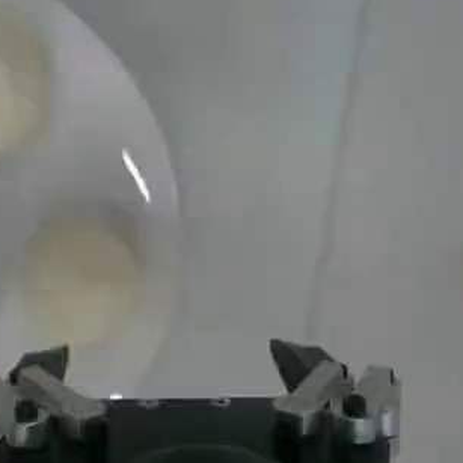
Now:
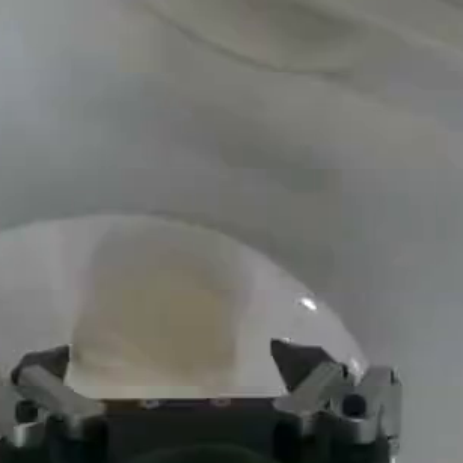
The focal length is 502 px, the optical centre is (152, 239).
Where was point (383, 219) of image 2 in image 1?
[167, 21]
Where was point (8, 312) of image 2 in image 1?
out of view
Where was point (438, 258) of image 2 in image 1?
[207, 60]
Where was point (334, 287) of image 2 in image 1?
[129, 68]
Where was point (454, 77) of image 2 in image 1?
out of view
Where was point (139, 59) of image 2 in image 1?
out of view
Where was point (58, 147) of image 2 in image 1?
out of view
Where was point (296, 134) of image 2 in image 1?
out of view
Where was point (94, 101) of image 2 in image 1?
out of view
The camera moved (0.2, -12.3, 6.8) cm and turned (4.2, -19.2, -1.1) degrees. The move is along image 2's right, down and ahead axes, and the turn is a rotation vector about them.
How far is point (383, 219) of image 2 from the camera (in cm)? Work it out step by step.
In image 1: (167, 21)
Lens distortion: small
Corrected for the turn = (167, 21) rotated by (-4.2, 19.2, 1.1) degrees = (345, 52)
Shift in y = 52 - 219 = -167 px
Pixels from centre = 52 - 239 = -187 px
Depth = (focal length * move down - pixels from centre * move ahead) / shift = (502 * (-12.3) - (-187) * 6.8) / (-167) = (-6174.6 - (-1271.6)) / (-167) = -4903 / (-167) = 29.4 cm
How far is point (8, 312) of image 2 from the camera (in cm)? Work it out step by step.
In image 1: out of view, so can't triangulate
Depth ≈ 23.1 cm
